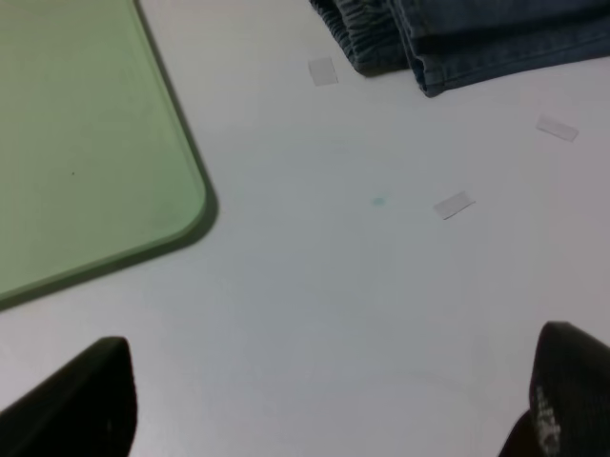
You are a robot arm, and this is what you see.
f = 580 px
Q: So is pixel (488, 317) further from the camera than 60 cm, would you say?
A: No.
Q: So is pixel (462, 44) further from the camera than 70 cm, would you say?
A: No.
Q: So is pixel (253, 174) further from the camera than 100 cm, would you say?
A: No.
Q: So is pixel (199, 142) further from the camera than 30 cm, would you say?
A: Yes.
Q: So is pixel (191, 230) further from the camera than 20 cm, would you say?
A: Yes.
Q: So is pixel (358, 53) further from the camera than 26 cm, would you say?
A: Yes.
Q: camera to pixel (295, 20) distance pls
A: 49.8 cm.
